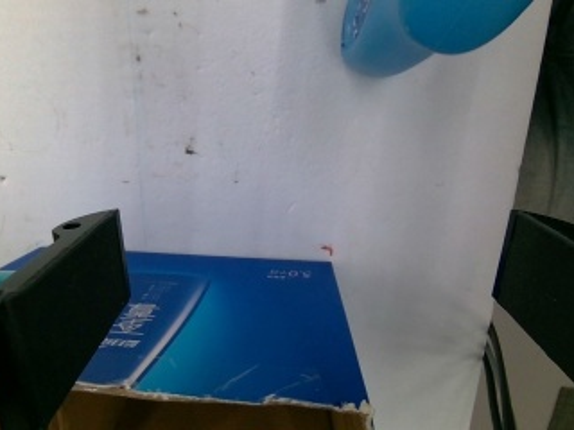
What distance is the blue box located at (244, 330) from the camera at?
220 millimeters or so.
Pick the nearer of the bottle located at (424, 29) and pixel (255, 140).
The bottle located at (424, 29), by the look of it.
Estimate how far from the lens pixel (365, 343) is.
345 millimeters from the camera.
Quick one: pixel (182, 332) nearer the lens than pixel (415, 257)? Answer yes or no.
yes
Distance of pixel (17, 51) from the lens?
Estimated at 280 millimeters.
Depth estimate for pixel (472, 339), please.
About 346 millimeters from the camera.
